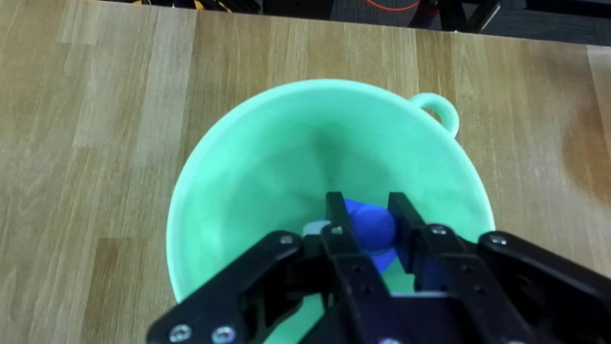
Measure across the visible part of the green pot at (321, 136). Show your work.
Physical size ≈ 14.5 cm
Edges: (170, 205), (459, 146)
Size in pixels = √((459 - 170)² + (205 - 146)²) = 295 px
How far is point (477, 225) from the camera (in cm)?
16.9
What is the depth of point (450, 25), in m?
0.285
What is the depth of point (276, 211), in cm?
22.0
